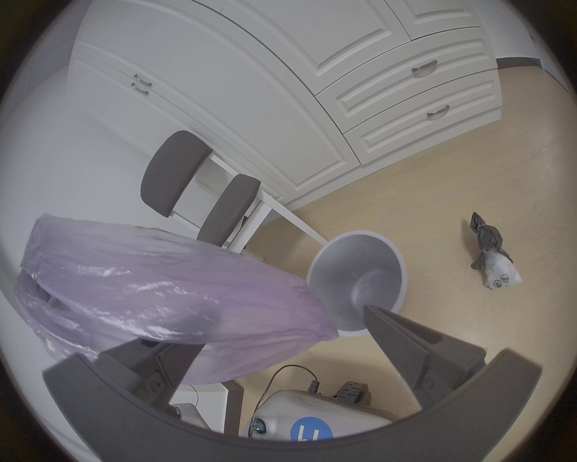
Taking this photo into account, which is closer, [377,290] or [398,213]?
[377,290]

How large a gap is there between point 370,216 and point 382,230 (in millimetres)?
91

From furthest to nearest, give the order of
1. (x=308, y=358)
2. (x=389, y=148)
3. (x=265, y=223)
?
(x=265, y=223), (x=389, y=148), (x=308, y=358)

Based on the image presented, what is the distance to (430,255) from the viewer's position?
0.37 metres

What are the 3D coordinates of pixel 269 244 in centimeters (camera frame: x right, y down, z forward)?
(-12.3, 8.2, 102.6)

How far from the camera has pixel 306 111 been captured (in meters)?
0.48

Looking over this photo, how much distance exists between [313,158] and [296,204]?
34.1 cm

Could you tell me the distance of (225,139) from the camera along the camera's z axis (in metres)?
0.60

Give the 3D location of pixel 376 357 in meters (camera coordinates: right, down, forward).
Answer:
(0.262, 0.372, 0.346)

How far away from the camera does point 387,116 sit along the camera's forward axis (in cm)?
43.7

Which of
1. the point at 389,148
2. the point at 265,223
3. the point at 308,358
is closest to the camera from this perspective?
the point at 308,358

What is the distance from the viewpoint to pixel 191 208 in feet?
3.29

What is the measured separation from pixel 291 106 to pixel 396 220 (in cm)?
56.5

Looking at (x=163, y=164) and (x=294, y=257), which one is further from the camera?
(x=294, y=257)

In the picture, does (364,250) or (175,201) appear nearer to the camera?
(364,250)

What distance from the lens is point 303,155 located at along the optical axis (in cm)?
65.0

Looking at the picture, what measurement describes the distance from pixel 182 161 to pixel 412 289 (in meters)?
0.98

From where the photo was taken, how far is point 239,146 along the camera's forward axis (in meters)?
0.63

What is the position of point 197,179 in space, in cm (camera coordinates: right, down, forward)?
(-52.8, -30.6, 80.7)

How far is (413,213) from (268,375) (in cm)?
90.2

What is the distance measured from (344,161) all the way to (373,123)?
0.689 feet

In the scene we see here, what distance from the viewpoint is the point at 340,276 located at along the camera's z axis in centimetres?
45.1

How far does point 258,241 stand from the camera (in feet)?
3.73
